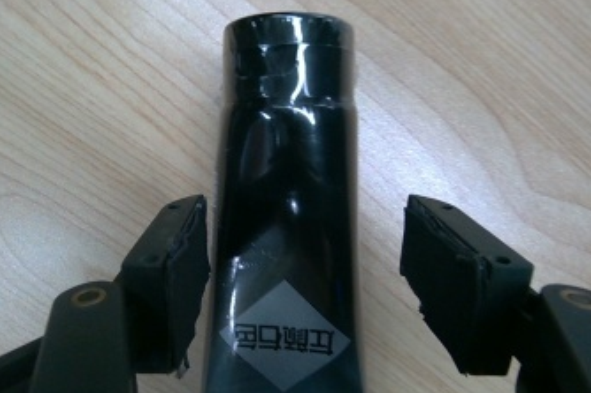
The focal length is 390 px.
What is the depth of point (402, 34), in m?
0.134
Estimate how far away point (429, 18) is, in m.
0.133
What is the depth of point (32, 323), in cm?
13.8
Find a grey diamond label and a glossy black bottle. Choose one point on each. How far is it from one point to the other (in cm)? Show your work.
Grey diamond label: pixel (282, 335), depth ≈ 10.7 cm
Glossy black bottle: pixel (283, 369), depth ≈ 10.8 cm
Offset across the image ≈ 1.0 cm
Depth offset = 10.8 − 10.7 = 0.1 cm
Straight-line distance = √(offset across the image² + depth offset²) = √(1.0² + 0.1²) = 1.0 cm
